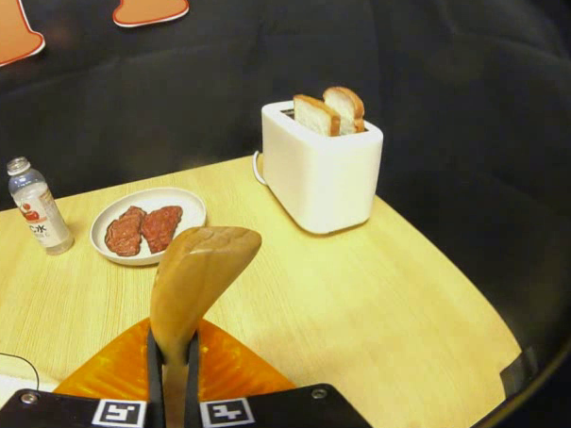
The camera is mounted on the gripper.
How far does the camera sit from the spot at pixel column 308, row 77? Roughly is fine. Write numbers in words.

Six hundred eighty-three millimetres.

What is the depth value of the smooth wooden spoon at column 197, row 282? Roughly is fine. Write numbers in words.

Ninety-two millimetres.

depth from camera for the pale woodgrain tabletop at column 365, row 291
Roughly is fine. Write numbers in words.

Three hundred sixty-four millimetres.

